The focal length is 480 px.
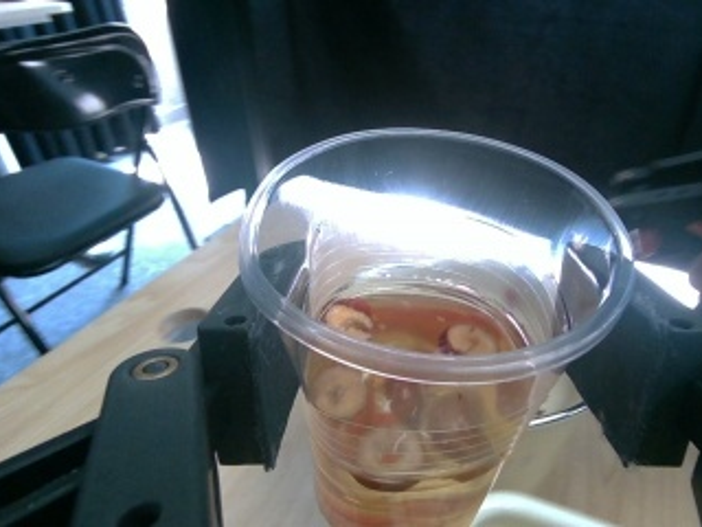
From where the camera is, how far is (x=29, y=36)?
5.635ft

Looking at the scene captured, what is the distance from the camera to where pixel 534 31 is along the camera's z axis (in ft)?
3.628

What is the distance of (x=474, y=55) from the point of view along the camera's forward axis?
1.205 metres

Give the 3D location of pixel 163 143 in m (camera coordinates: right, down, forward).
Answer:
(-0.906, -0.582, 2.395)

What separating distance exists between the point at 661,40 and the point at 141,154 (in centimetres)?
119.6

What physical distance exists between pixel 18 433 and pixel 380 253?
1.255 feet

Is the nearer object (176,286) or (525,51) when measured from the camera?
(176,286)

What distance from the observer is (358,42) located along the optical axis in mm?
1353

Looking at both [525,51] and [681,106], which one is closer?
[681,106]

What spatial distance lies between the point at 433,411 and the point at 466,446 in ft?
0.044

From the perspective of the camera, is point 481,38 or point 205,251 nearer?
point 205,251

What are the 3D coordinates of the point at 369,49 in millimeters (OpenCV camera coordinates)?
(55, -605, 1346)

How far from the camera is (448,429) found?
7.8 centimetres

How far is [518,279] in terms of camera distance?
12.5 cm

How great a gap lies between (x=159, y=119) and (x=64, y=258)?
5.837 feet

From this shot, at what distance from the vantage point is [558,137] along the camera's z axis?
1189 mm

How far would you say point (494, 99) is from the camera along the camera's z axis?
1.233 meters
